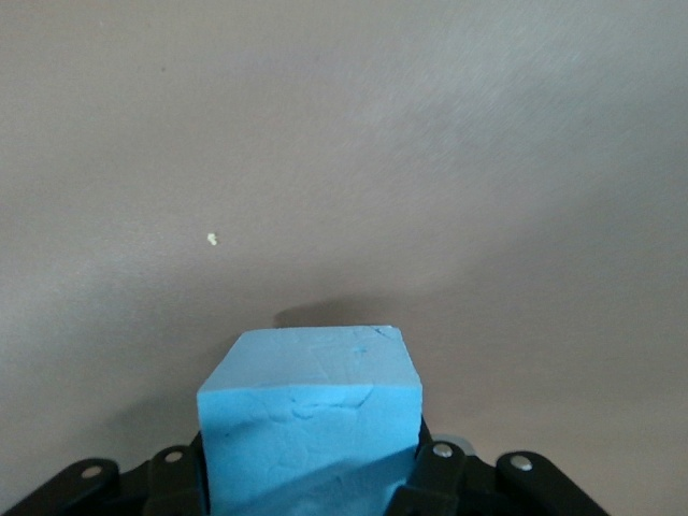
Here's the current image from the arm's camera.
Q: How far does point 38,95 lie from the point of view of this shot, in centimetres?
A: 16.5 centimetres
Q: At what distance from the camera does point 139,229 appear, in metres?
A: 0.173 metres
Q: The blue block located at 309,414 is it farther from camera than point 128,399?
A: No
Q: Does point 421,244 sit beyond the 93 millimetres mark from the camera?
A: Yes
